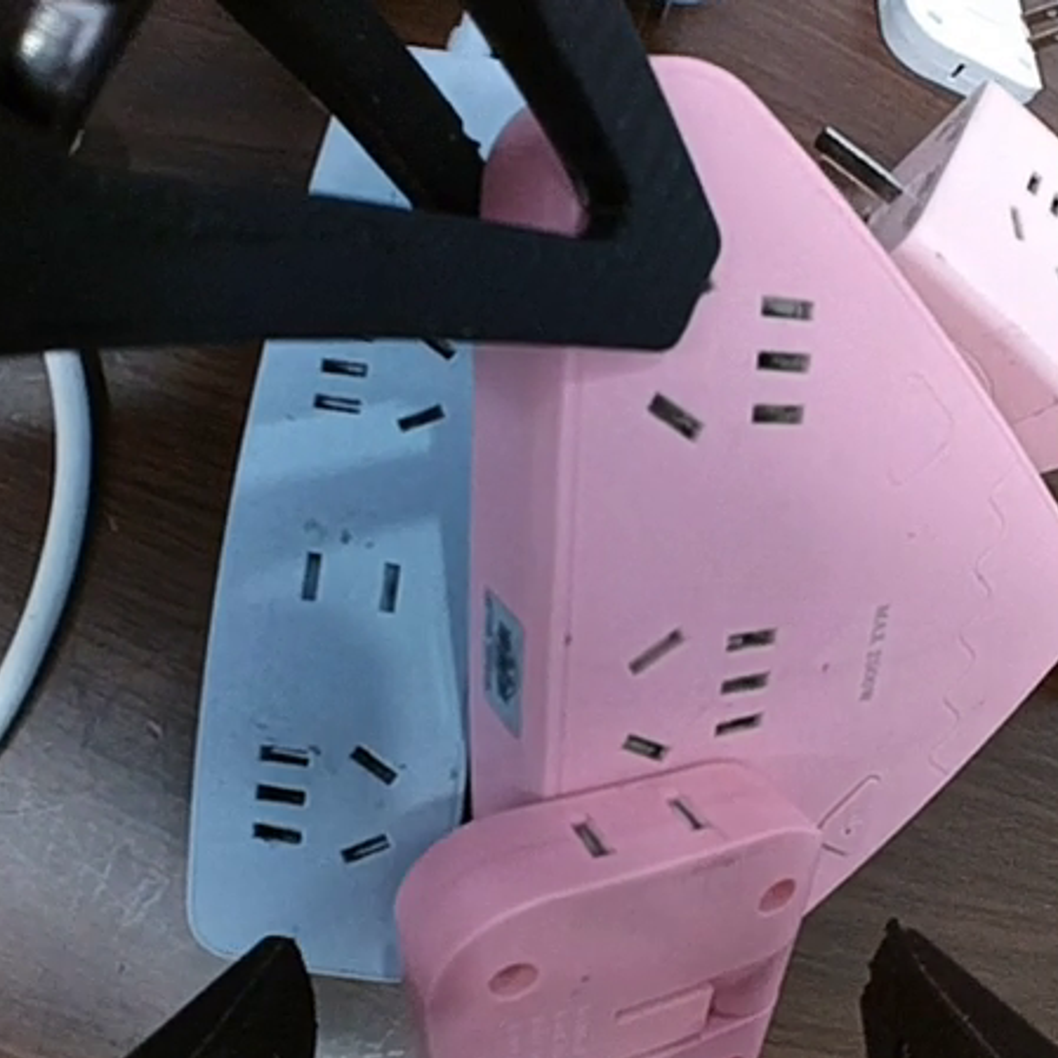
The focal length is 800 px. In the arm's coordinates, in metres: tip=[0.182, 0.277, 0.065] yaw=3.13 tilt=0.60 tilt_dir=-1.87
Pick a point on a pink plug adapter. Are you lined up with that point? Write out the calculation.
Pink plug adapter: pixel (599, 941)
Where the gripper would land if lowered straight down: (590, 989)
Offset right in the image: about -0.001 m
Offset up in the image: about 0.011 m
Image right, in the arm's axes = (cos(yaw), sin(yaw)) = (cos(3.13), sin(3.13)) = (-1.000, 0.012)
Image up, in the arm's axes = (-sin(yaw), cos(yaw)) = (-0.012, -1.000)
Move = offset right * image right + offset up * image up = -0.001 * (-1.000, 0.012) + 0.011 * (-0.012, -1.000) = (0.001, -0.011) m
Target = tip + move = (0.182, 0.277) + (0.001, -0.011) = (0.183, 0.266) m
Length of the move = sqrt(0.001^2 + (-0.011)^2) = 0.011 m
Lined up (within 0.02 m)? 0.011 < 0.02, so yes
